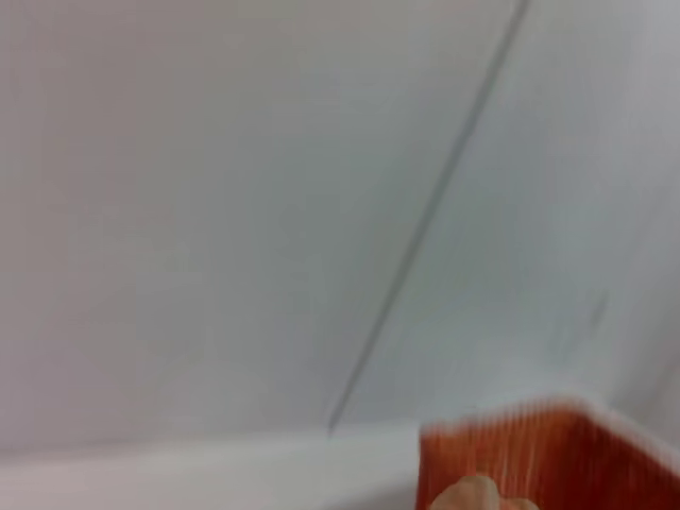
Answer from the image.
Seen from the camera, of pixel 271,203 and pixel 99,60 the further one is pixel 271,203.
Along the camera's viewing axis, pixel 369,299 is 52.5 cm out.
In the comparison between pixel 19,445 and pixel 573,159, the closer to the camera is pixel 19,445.
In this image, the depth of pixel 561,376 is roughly 82.9 cm.
